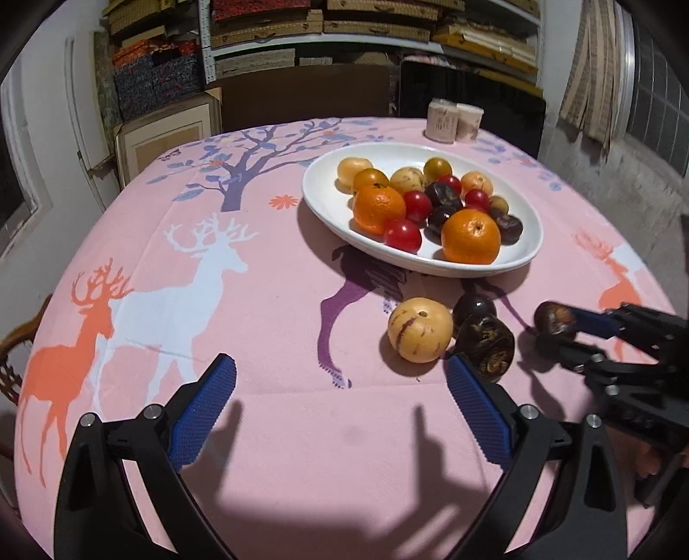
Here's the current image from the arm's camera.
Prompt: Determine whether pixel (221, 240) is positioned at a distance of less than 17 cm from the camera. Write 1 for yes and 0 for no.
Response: 0

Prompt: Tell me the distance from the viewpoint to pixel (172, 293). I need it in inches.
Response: Approximately 7.4 in.

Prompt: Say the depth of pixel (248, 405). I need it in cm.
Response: Approximately 13.6 cm.

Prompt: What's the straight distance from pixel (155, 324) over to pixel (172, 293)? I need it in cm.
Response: Approximately 3.2 cm.

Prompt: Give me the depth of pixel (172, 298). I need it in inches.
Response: Approximately 7.3 in.

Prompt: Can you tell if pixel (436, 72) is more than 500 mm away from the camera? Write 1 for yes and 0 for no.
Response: 1

